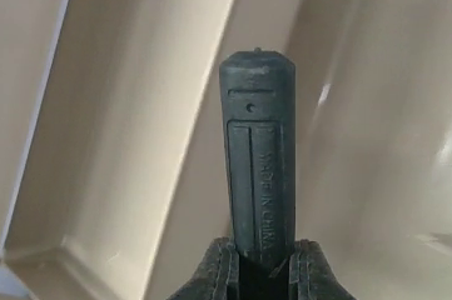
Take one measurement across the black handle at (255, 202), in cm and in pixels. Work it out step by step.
True size ≈ 1.5 cm
Edges: (231, 202), (293, 202)
Apparent size = 293 − 231 = 62 px
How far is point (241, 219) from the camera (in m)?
0.116
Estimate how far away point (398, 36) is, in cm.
36.1
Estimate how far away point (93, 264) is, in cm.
35.8
